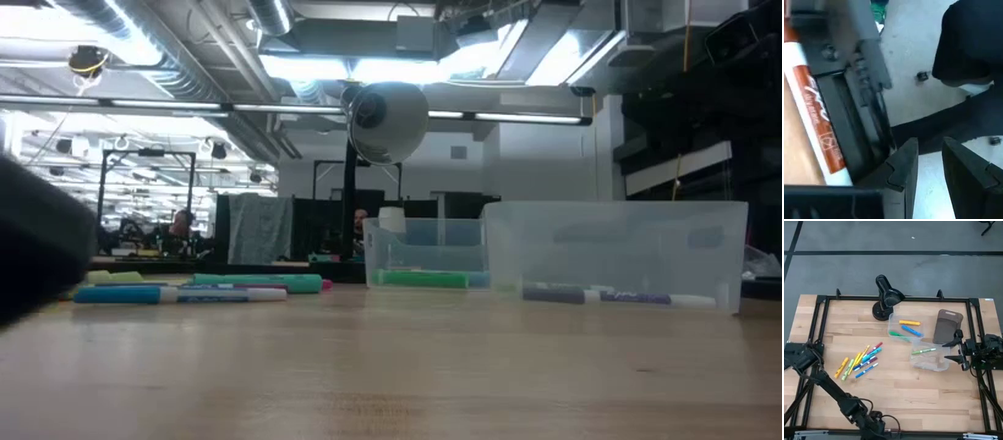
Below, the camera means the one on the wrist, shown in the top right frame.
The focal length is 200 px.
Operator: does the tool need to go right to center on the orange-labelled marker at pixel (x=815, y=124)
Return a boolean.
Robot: false
